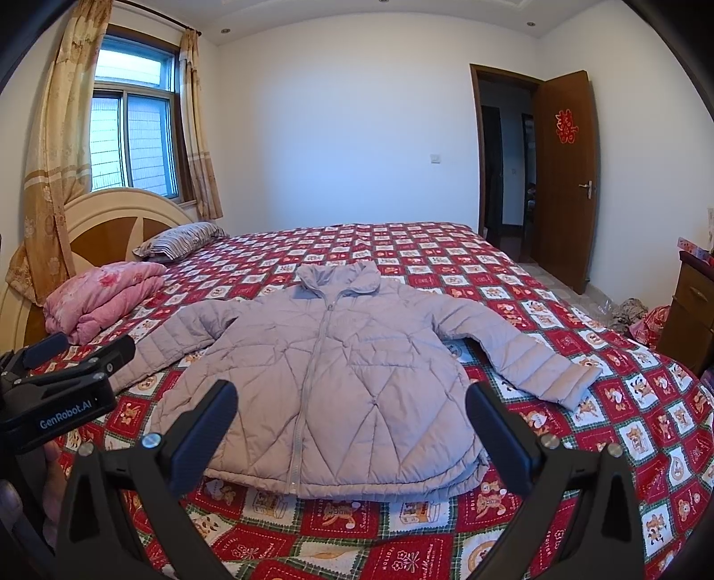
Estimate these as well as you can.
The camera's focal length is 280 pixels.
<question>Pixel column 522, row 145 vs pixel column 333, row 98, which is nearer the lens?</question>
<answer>pixel column 333, row 98</answer>
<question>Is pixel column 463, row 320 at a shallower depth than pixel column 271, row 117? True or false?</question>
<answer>true</answer>
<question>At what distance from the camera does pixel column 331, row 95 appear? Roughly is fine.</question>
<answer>roughly 1.9 metres</answer>
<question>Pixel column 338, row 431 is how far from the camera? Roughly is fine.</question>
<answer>roughly 0.3 metres</answer>
